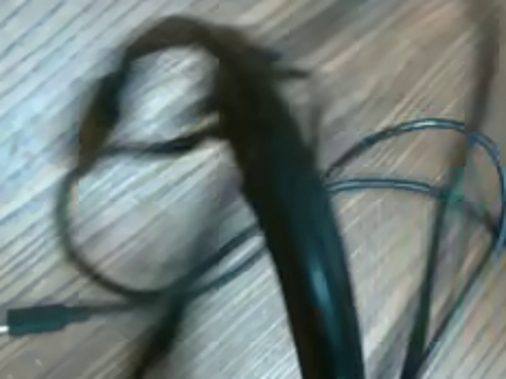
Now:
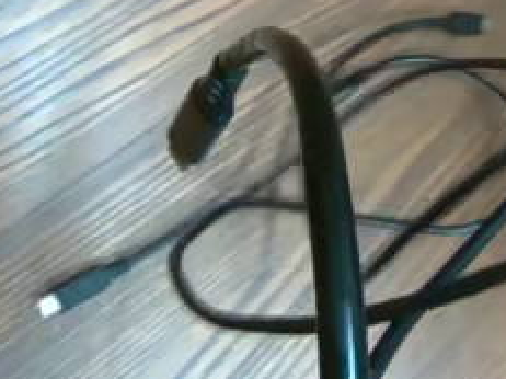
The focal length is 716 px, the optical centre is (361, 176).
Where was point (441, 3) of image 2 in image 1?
[429, 118]
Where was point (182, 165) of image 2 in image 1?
hidden
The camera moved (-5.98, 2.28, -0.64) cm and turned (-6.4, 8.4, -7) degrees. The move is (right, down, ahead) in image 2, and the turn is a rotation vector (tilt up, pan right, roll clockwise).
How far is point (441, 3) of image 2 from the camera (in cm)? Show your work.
Match in image 1: (429, 118)
Lens distortion: small
Without the rotation = (429, 118) rotated by (6.4, -8.4, 7) degrees = (336, 39)
Disparity in x = 336 - 441 = -105 px
Pixels from centre = 336 - 361 = -25 px
Depth = (focal length * move right - pixels from centre * move ahead) / disparity = (716 * (-5.98) - (-25) * (-0.64)) / (-105) = (-4281.68 - 16) / (-105) = -4297.68 / (-105) = 40.9 cm
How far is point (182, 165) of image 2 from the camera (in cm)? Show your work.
Match in image 1: hidden, so can't triangulate
Estimated depth ≈ 34.1 cm
